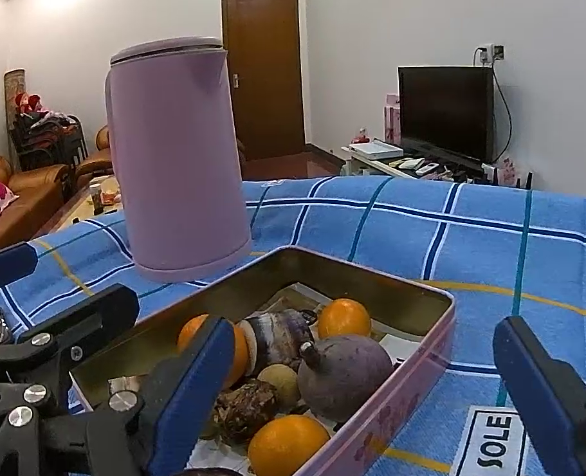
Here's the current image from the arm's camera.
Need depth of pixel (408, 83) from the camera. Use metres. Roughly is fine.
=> 2.0 meters
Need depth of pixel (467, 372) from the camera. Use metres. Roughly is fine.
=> 0.2 meters
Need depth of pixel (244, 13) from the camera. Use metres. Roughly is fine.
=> 3.8 meters
